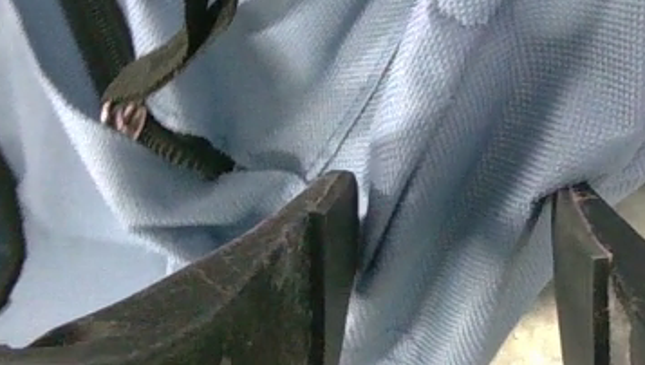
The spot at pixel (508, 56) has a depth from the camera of 0.129 m.
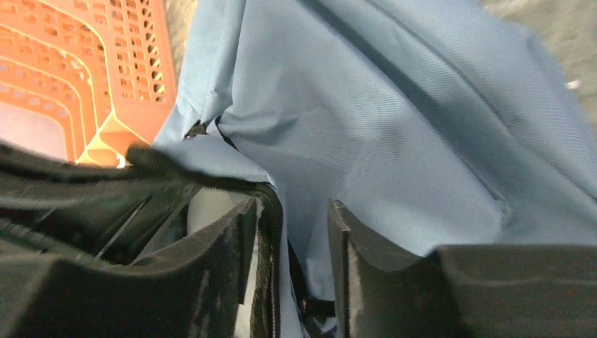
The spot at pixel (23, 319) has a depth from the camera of 0.034 m.
